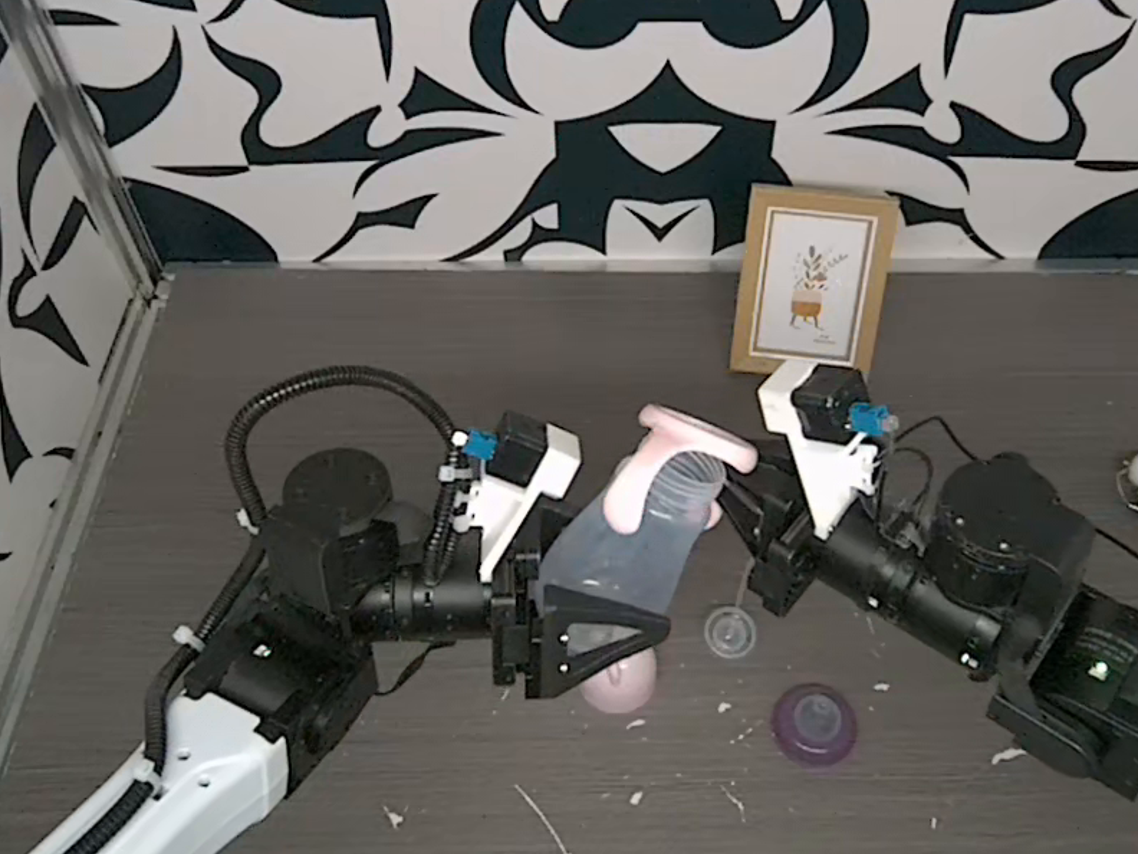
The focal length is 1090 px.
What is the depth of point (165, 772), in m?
0.51
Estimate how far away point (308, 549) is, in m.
0.55
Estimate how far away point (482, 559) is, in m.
0.61
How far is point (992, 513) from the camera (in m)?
0.51
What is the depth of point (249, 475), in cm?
54.0
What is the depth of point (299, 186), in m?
1.18
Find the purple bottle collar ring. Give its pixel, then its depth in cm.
(812, 721), 87.6 cm
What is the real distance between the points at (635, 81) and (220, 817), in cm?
79.7
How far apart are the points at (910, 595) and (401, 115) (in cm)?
77.1
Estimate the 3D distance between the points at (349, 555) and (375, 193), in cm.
69.6
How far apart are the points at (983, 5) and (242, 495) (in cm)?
81.6
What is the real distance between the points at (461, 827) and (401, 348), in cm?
52.7
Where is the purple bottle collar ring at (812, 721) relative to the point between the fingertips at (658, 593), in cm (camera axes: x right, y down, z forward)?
13.3, 14.4, 21.7
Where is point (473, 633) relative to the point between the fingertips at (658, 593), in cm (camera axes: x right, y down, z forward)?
-10.8, 1.8, -3.0
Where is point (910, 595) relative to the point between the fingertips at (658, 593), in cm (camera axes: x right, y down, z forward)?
12.7, -1.6, -9.2
